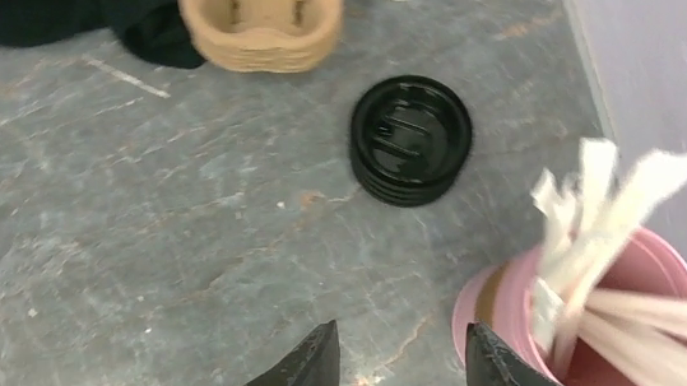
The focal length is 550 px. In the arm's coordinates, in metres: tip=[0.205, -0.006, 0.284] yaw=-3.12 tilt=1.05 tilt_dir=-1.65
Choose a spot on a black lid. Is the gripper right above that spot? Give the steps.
Black lid: pixel (412, 135)
Going straight down, the gripper lands at: (347, 349)
Gap right in the picture: about 0.043 m
Gap up in the picture: about 0.156 m
Picture right, in the arm's axes = (cos(yaw), sin(yaw)) = (cos(-3.12), sin(-3.12)) = (-1.000, -0.022)
Picture up, in the arm's axes = (-sin(yaw), cos(yaw)) = (0.022, -1.000)
Move = gap right * picture right + gap up * picture up = 0.043 * (-1.000, -0.022) + 0.156 * (0.022, -1.000) = (-0.040, -0.157) m
Target = tip + move = (0.205, -0.006) + (-0.040, -0.157) = (0.165, -0.163) m
Length of the move = sqrt((-0.040)^2 + (-0.157)^2) = 0.162 m
Lined up (within 0.02 m)? 0.162 >= 0.02, so no
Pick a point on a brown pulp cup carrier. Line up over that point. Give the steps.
Brown pulp cup carrier: pixel (261, 9)
Going straight down, the gripper lands at: (347, 349)
Gap right in the picture: about -0.069 m
Gap up in the picture: about 0.249 m
Picture right, in the arm's axes = (cos(yaw), sin(yaw)) = (cos(-3.12), sin(-3.12)) = (-1.000, -0.022)
Picture up, in the arm's axes = (-sin(yaw), cos(yaw)) = (0.022, -1.000)
Move = gap right * picture right + gap up * picture up = -0.069 * (-1.000, -0.022) + 0.249 * (0.022, -1.000) = (0.074, -0.247) m
Target = tip + move = (0.205, -0.006) + (0.074, -0.247) = (0.279, -0.253) m
Length of the move = sqrt(0.074^2 + (-0.247)^2) = 0.258 m
Already lined up (within 0.02 m)? 0.258 >= 0.02, so no
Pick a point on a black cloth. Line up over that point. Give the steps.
Black cloth: pixel (14, 5)
Going straight down, the gripper lands at: (347, 349)
Gap right in the picture: about -0.247 m
Gap up in the picture: about 0.247 m
Picture right, in the arm's axes = (cos(yaw), sin(yaw)) = (cos(-3.12), sin(-3.12)) = (-1.000, -0.022)
Picture up, in the arm's axes = (-sin(yaw), cos(yaw)) = (0.022, -1.000)
Move = gap right * picture right + gap up * picture up = -0.247 * (-1.000, -0.022) + 0.247 * (0.022, -1.000) = (0.252, -0.242) m
Target = tip + move = (0.205, -0.006) + (0.252, -0.242) = (0.457, -0.248) m
Length of the move = sqrt(0.252^2 + (-0.242)^2) = 0.349 m
Already lined up (within 0.02 m)? 0.349 >= 0.02, so no
